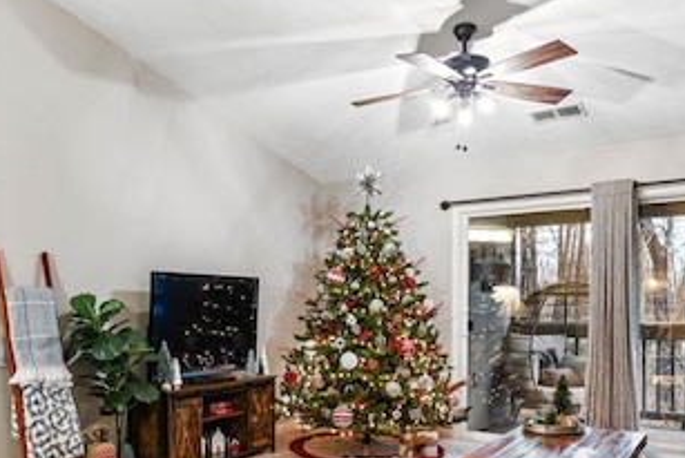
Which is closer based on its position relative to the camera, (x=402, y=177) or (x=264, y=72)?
(x=264, y=72)

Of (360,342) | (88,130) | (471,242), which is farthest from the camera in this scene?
(471,242)

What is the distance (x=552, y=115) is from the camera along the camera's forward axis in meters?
5.39

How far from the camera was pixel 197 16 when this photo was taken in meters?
4.38

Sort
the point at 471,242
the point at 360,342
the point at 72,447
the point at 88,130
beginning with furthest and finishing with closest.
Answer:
the point at 471,242 → the point at 360,342 → the point at 88,130 → the point at 72,447

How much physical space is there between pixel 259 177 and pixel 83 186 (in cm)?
202

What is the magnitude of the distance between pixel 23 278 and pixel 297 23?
2.24 m

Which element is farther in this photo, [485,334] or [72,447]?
[485,334]

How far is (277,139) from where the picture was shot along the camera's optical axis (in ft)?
20.2

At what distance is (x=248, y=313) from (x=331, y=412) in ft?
3.32

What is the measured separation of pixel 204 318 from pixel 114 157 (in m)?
1.27

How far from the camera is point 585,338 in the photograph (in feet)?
19.0

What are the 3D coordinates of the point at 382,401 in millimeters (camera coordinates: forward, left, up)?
(5331, -297, -1339)

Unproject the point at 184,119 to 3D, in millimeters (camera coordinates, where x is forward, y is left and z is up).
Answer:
(5354, 1235, 828)

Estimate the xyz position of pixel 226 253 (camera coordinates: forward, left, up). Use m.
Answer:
(5.65, 0.97, -0.21)

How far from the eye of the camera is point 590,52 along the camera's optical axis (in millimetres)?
4485

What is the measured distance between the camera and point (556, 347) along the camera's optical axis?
5940 millimetres

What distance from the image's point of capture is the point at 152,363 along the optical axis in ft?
15.0

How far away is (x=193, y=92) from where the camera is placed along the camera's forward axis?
542 cm

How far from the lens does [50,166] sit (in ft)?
13.6

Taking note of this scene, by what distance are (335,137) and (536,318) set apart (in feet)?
7.49

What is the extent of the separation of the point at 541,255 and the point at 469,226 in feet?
2.13
